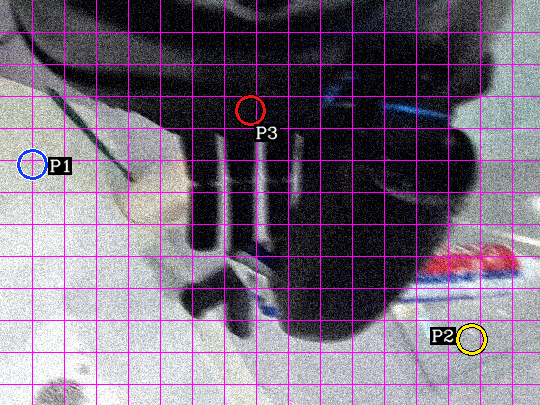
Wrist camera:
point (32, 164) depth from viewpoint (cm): 35.2
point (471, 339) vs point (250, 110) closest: point (250, 110)
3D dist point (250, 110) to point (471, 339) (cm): 61.9
